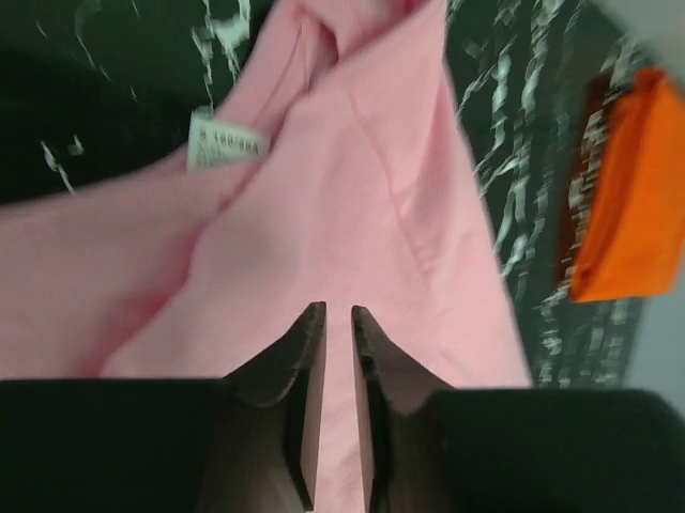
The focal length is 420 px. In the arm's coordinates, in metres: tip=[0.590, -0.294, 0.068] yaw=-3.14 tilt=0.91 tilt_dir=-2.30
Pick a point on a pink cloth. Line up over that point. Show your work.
Pink cloth: pixel (165, 271)
Going straight down, the gripper lands at: (291, 294)
Gap right in the image ≈ -0.046 m
Gap up in the image ≈ 0.015 m
Image right, in the arm's axes = (cos(yaw), sin(yaw)) = (cos(-3.14), sin(-3.14)) = (-1.000, -0.002)
Image up, in the arm's axes = (-sin(yaw), cos(yaw)) = (0.002, -1.000)
Move = gap right · image right + gap up · image up = -0.046 · (-1.000, -0.002) + 0.015 · (0.002, -1.000) = (0.046, -0.015) m
Target = tip + move = (0.590, -0.294) + (0.046, -0.015) = (0.636, -0.309) m
Length of the move = √(0.046² + (-0.015)²) = 0.048 m
Lined up to begin with (within 0.02 m)? 0.048 ≥ 0.02, so no
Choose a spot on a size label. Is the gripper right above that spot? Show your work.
Size label: pixel (217, 143)
Going straight down, the gripper lands at: (291, 294)
Gap right in the image ≈ -0.023 m
Gap up in the image ≈ 0.059 m
Image right, in the arm's axes = (cos(yaw), sin(yaw)) = (cos(-3.14), sin(-3.14)) = (-1.000, -0.002)
Image up, in the arm's axes = (-sin(yaw), cos(yaw)) = (0.002, -1.000)
Move = gap right · image right + gap up · image up = -0.023 · (-1.000, -0.002) + 0.059 · (0.002, -1.000) = (0.023, -0.059) m
Target = tip + move = (0.590, -0.294) + (0.023, -0.059) = (0.613, -0.353) m
Length of the move = √(0.023² + (-0.059)²) = 0.063 m
Lined up (within 0.02 m)? 0.063 ≥ 0.02, so no
